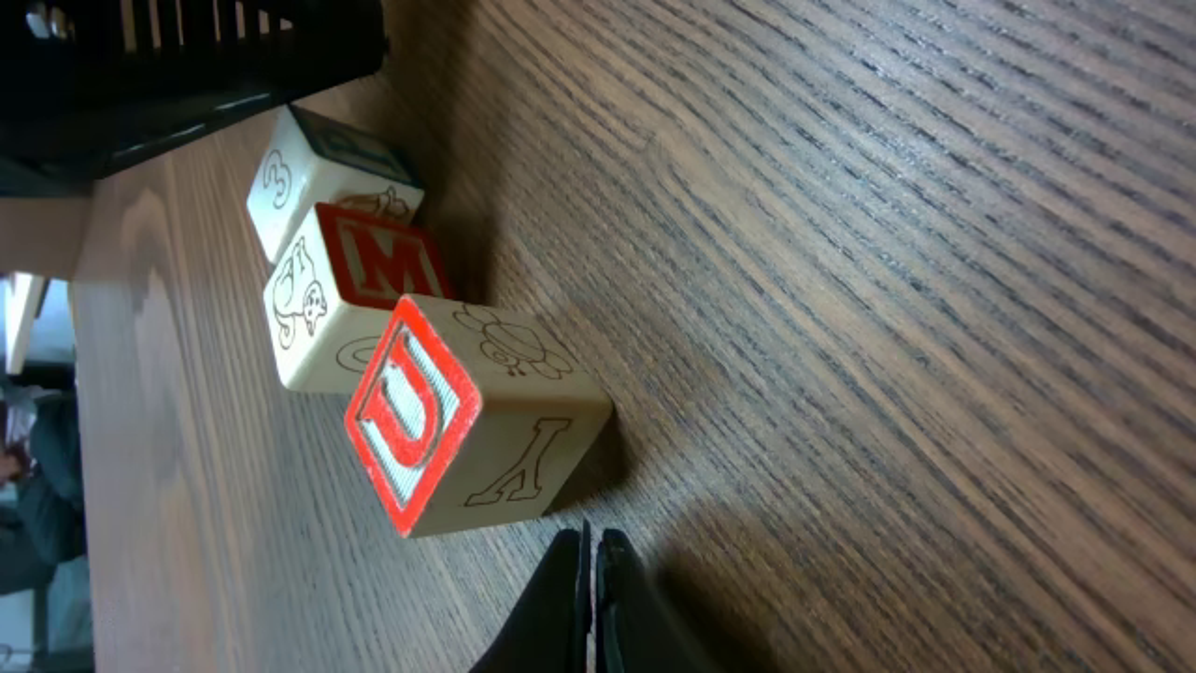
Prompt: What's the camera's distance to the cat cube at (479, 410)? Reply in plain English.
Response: Looks like 8.7 cm.

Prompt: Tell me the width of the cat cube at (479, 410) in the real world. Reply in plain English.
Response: I'd put it at 4.0 cm.

